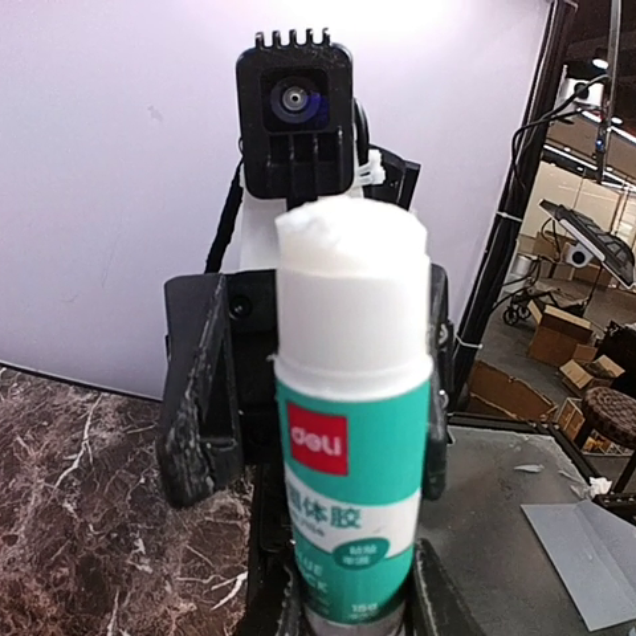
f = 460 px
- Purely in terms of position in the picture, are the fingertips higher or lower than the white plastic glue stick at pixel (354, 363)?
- Lower.
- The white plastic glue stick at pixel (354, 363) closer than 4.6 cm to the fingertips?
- Nope.
